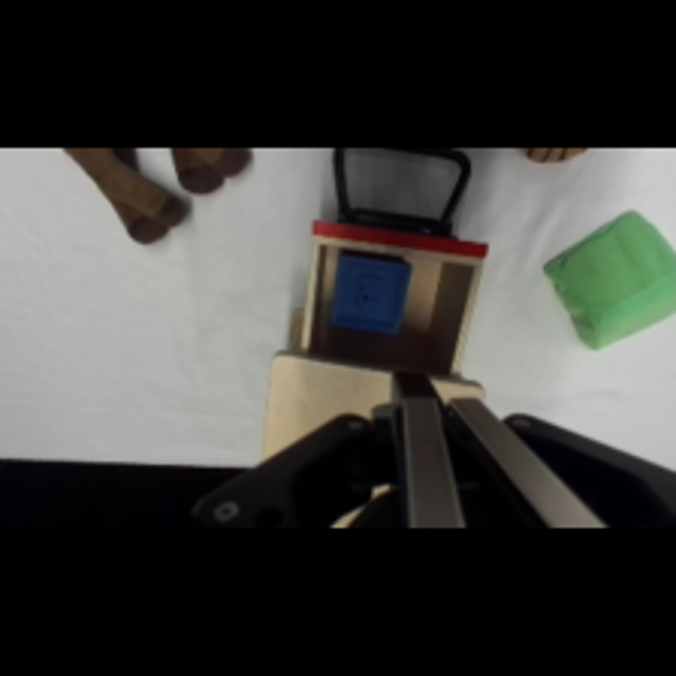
How far do you reckon the black handle at <357, 215> is from the blue cube at <369, 294>?
~60 millimetres

The blue cube: how wide?
~54 millimetres

In this picture, how far from the camera is the blue cube?
~284 millimetres

What is the depth value of the black handle?
~277 millimetres

